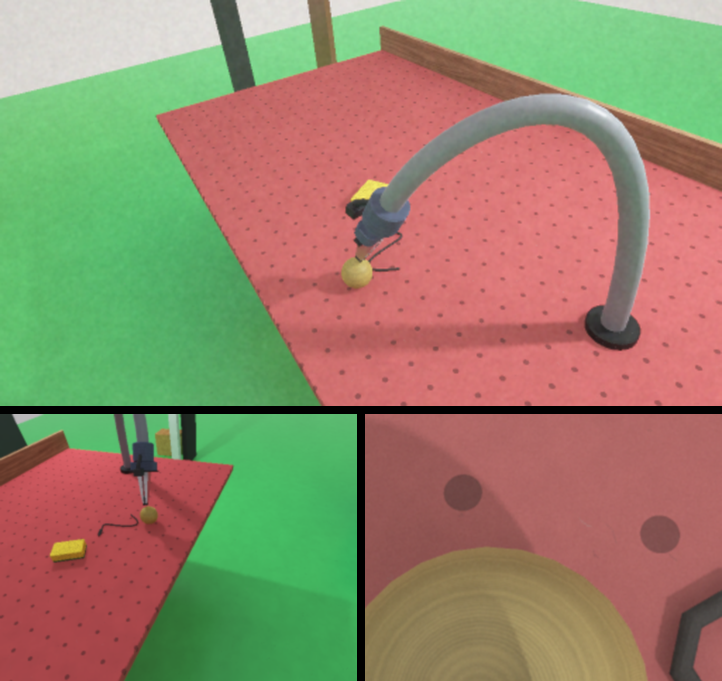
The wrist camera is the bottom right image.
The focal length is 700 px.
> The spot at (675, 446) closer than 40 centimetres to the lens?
Yep
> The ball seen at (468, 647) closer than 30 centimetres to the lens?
Yep
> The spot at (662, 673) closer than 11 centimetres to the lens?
Nope
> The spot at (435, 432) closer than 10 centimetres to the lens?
Nope
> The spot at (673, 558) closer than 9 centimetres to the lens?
Nope
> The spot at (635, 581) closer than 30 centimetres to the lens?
Yep
